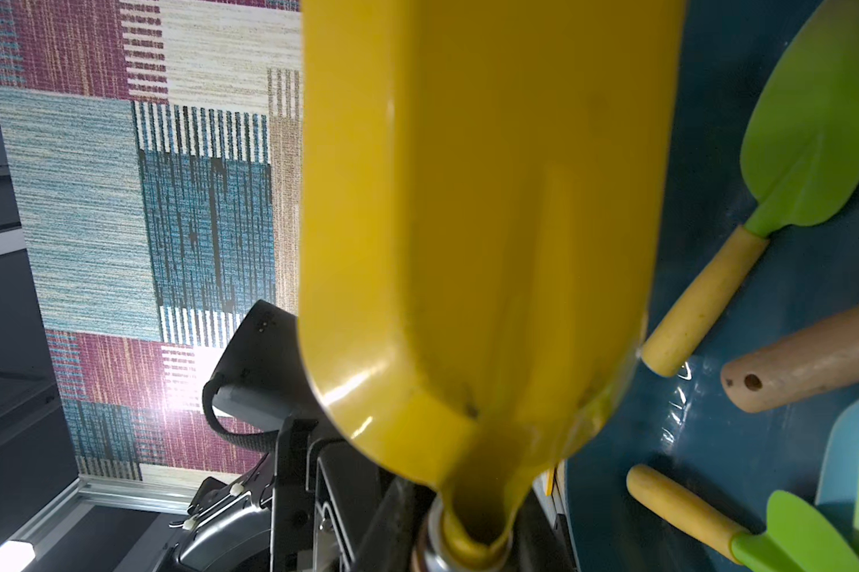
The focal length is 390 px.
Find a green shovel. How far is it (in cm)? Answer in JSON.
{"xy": [811, 136], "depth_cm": 18.5}
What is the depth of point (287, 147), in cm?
62.6
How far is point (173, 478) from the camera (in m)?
0.81
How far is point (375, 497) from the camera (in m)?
0.13
